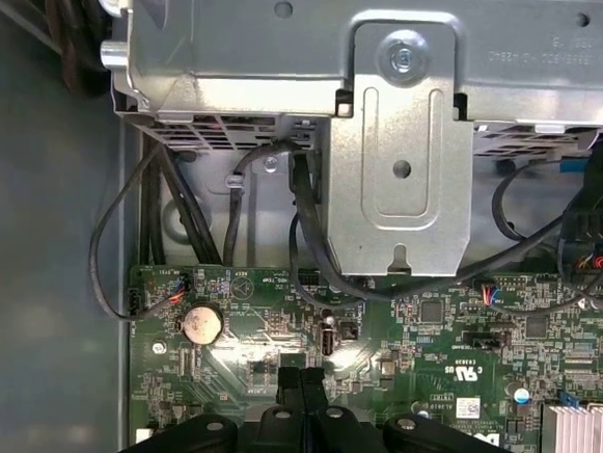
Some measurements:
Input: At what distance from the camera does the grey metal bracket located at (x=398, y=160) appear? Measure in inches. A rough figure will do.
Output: approx. 5 in
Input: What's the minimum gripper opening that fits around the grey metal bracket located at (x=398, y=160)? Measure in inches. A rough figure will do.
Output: approx. 2 in
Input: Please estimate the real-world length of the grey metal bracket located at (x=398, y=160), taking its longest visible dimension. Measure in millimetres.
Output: approx. 79 mm
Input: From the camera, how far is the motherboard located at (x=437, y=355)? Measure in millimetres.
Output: approx. 222 mm
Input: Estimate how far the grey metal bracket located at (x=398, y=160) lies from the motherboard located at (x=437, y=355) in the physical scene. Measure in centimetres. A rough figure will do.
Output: approx. 13 cm
